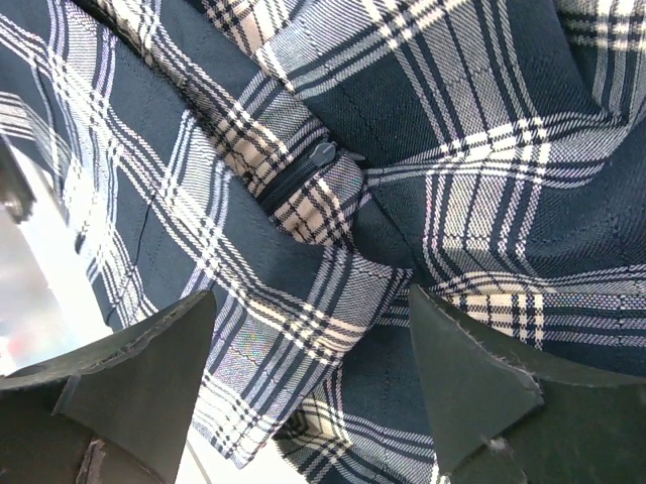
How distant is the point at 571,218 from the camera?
0.11 meters

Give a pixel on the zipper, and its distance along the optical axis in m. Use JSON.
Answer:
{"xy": [321, 155], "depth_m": 0.155}

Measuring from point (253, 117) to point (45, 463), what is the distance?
0.418 feet

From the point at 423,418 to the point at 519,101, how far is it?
0.384ft

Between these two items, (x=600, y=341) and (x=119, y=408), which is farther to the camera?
(x=600, y=341)

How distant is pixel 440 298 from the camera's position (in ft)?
0.41

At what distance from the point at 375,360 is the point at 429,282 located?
0.04 metres

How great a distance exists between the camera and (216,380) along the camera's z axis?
0.18 metres

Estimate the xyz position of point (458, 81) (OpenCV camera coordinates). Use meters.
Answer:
(0.043, -0.053, 0.129)

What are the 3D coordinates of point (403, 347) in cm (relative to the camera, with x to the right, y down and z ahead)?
(3.0, 4.0, 15.5)

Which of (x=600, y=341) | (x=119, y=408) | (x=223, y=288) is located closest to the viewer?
(x=119, y=408)

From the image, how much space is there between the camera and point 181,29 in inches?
6.16

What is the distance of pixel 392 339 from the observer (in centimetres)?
15.8

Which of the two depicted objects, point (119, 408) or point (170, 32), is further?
point (170, 32)

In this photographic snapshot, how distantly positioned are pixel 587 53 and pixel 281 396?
0.16m

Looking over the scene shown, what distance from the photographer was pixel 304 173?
15.7cm

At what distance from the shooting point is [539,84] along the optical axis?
115mm

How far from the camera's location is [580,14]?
0.10 m
